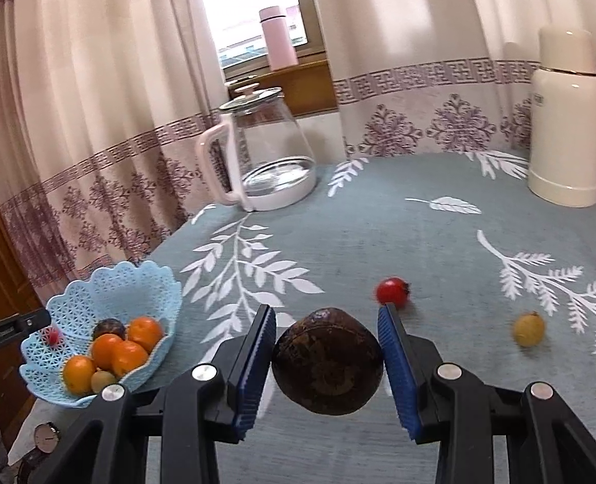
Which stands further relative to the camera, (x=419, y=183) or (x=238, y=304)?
(x=419, y=183)

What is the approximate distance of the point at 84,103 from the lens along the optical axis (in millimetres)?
702

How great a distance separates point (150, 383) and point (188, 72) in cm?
66.6

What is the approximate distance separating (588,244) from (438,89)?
1.404 feet

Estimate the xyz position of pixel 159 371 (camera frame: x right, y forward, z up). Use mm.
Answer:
(-140, 276, -129)

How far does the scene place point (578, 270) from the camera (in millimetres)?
225

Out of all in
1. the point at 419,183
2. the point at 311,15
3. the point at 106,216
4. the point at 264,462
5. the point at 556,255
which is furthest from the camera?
the point at 106,216

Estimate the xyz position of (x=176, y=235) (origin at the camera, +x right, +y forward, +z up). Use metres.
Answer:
(-0.213, 0.526, 0.010)

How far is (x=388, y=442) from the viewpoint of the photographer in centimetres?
17.4

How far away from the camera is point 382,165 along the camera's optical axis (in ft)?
1.843

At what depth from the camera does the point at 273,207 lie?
53.6cm

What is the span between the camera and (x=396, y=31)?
1.651 feet

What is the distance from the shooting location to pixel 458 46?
461 mm

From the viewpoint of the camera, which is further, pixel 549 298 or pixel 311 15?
pixel 311 15

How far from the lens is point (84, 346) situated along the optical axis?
12.27 inches

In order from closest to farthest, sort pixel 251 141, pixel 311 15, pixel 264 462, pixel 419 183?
pixel 264 462 < pixel 419 183 < pixel 251 141 < pixel 311 15

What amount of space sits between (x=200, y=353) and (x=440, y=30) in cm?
65.5

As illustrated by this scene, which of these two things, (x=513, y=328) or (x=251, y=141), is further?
(x=251, y=141)

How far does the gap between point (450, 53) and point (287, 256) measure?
0.492m

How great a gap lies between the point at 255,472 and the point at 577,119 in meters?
0.499

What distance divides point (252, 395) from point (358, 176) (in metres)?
0.512

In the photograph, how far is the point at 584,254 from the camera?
237 mm

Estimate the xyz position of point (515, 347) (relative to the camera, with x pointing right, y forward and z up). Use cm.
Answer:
(16.9, 19.7, -8.6)
